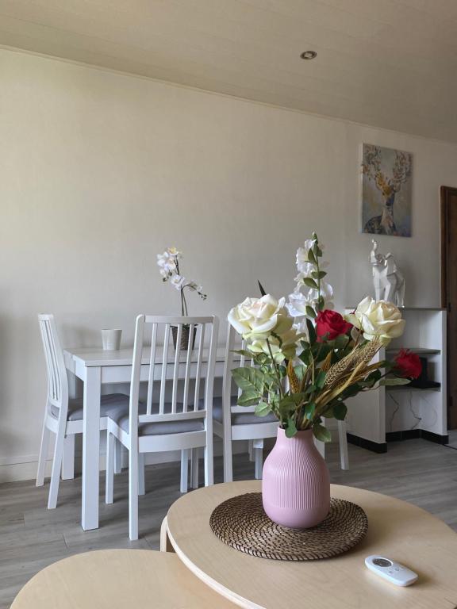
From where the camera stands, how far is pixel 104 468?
308 centimetres

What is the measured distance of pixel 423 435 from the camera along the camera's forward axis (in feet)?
13.0

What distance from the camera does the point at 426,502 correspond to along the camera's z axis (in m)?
2.58

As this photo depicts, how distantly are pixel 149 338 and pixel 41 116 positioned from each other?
5.04ft

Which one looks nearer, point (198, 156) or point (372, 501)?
point (372, 501)

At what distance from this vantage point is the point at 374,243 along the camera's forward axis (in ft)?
12.5

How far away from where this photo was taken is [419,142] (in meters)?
4.25

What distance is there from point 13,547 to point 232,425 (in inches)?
43.9

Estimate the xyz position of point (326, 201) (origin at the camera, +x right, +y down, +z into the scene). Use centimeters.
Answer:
(77, -82, 386)

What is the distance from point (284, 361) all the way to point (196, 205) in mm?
2494

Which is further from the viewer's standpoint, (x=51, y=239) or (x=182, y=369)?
(x=51, y=239)

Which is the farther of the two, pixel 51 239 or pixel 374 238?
pixel 374 238

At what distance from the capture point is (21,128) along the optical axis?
2.94 meters

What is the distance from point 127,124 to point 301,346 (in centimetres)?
263

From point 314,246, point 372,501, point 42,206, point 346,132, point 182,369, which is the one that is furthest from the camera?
point 346,132

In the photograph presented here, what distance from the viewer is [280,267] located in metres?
3.67

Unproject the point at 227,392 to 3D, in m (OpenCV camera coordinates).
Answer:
(-0.01, 0.45, 2.50)

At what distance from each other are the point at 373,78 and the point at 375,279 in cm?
145

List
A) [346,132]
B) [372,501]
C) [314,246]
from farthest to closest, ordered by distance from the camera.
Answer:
1. [346,132]
2. [372,501]
3. [314,246]

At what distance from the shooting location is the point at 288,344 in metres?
0.98

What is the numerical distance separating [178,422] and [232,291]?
1.36m

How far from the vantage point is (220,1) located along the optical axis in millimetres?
2443

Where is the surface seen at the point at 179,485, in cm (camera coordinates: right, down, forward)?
(-28, 105, 283)
